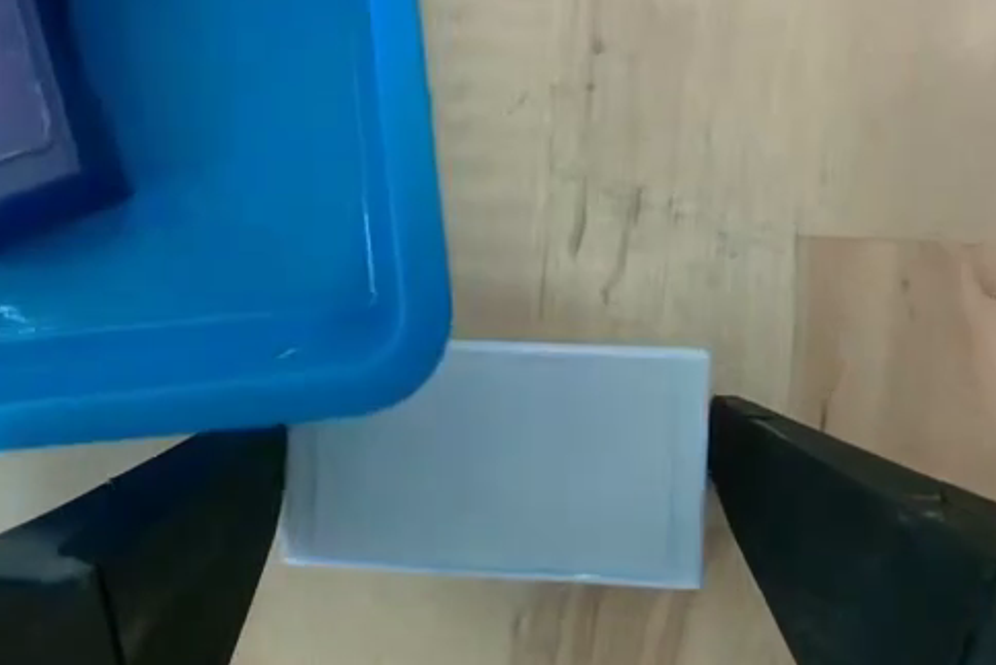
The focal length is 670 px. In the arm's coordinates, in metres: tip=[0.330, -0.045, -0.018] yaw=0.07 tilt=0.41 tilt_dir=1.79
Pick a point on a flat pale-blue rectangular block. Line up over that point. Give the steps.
Flat pale-blue rectangular block: pixel (492, 466)
Where the gripper would land: (504, 423)
Gap right in the picture ~ -0.001 m
Gap up in the picture ~ -0.005 m
Picture right, in the arm's axes = (cos(yaw), sin(yaw)) = (cos(0.07), sin(0.07)) = (0.998, 0.070)
Picture up, in the arm's axes = (-sin(yaw), cos(yaw)) = (-0.070, 0.998)
Move = gap right * picture right + gap up * picture up = -0.001 * (0.998, 0.070) + (-0.005) * (-0.070, 0.998) = (-0.001, -0.005) m
Target = tip + move = (0.330, -0.045) + (-0.001, -0.005) = (0.329, -0.050) m
Distance to move = sqrt((-0.001)**2 + (-0.005)**2) = 0.005 m
Lined up before moving (within 0.02 m)? 0.005 < 0.02, so yes
